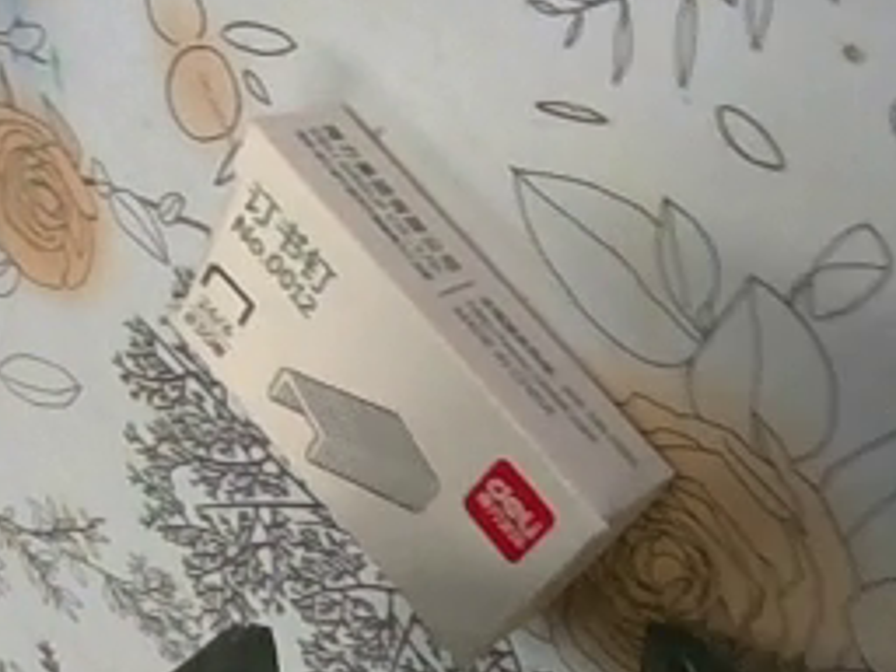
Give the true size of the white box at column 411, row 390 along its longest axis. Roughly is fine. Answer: 0.05 m.
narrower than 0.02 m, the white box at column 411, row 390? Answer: No.
